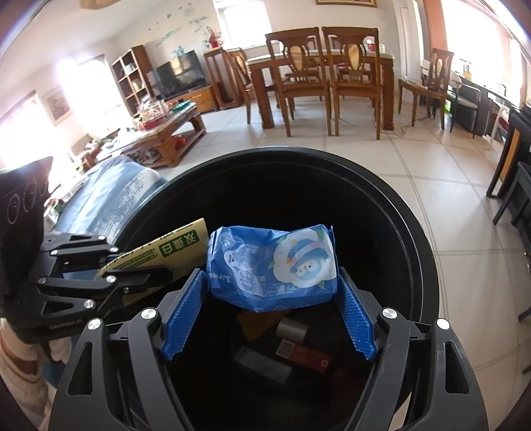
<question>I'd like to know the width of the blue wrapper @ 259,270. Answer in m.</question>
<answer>About 0.047 meters</answer>
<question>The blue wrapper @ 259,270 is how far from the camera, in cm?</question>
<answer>About 11.3 centimeters</answer>
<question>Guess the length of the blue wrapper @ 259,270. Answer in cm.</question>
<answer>About 7.2 centimeters</answer>
